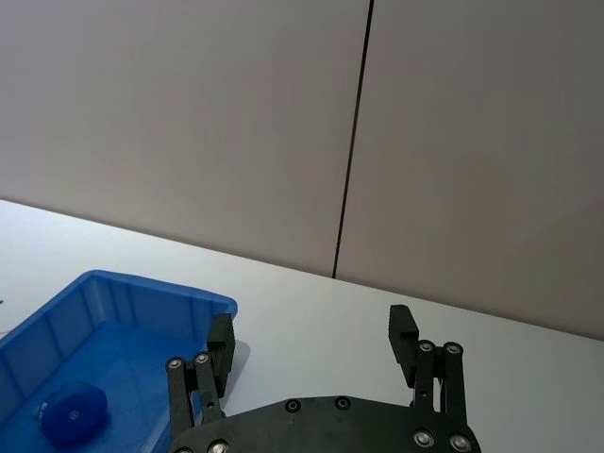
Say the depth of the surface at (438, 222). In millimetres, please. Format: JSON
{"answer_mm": 469}
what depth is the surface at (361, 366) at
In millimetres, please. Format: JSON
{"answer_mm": 412}
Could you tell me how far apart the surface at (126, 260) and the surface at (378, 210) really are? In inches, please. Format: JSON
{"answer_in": 14.5}
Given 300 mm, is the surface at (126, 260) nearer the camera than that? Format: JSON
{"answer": false}
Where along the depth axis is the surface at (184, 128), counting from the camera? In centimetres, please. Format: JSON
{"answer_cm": 51.1}
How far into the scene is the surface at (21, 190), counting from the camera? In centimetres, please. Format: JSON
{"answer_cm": 64.8}
